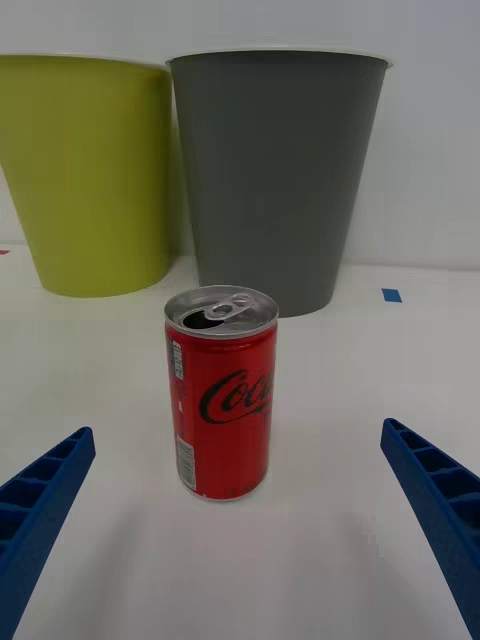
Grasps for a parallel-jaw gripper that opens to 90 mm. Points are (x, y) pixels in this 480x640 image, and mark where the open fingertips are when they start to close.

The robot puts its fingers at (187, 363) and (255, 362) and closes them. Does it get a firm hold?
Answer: No

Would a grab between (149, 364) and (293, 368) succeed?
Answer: Yes

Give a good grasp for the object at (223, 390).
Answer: [[144, 364], [297, 362]]

